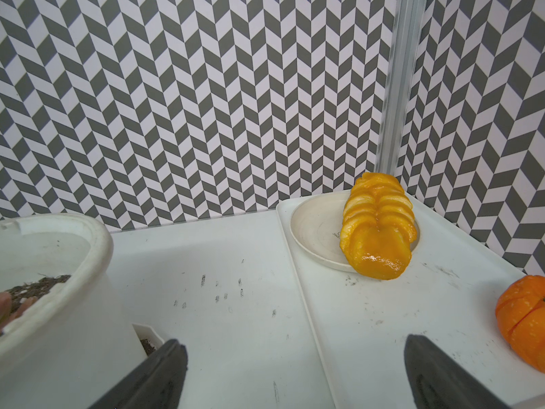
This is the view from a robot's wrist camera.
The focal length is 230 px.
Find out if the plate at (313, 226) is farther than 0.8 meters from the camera No.
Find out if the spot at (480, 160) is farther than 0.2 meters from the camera Yes.
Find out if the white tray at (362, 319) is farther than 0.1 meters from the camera Yes.
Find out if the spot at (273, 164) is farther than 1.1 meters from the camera No.
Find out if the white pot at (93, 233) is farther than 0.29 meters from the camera No.
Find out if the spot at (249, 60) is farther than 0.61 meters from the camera No.
